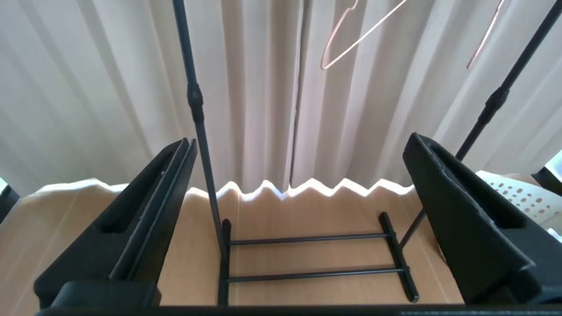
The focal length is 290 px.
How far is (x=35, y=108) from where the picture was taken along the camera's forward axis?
108.2 centimetres

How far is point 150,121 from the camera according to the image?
1124 millimetres

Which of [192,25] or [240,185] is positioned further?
[240,185]

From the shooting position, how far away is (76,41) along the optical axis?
2.972 feet

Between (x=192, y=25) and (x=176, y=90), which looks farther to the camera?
(x=176, y=90)

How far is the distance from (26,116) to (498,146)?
207.8cm

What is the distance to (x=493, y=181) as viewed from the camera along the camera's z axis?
1215 millimetres

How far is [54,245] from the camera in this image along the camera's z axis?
1253mm

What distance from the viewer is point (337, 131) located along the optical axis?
1.225m

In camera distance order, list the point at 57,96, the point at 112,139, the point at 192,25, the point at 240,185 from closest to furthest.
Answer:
the point at 192,25 → the point at 57,96 → the point at 112,139 → the point at 240,185

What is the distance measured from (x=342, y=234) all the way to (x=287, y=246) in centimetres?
26.5

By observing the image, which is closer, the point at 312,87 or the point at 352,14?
the point at 352,14

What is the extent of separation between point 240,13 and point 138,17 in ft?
1.012

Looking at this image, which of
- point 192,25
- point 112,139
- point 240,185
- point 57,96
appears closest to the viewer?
point 192,25

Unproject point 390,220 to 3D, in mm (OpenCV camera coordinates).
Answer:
(548, 312, 1407)

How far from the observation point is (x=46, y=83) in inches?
39.75

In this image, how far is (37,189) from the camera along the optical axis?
140.7 cm

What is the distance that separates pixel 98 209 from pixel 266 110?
969mm

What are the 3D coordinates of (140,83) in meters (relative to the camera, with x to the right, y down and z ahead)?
(-0.485, -0.259, 1.013)

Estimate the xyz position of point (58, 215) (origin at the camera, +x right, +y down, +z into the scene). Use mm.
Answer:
(-1052, 280, 1364)

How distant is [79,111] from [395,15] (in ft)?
3.919

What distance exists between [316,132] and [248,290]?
2.336ft

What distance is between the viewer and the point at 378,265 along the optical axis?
124.7cm
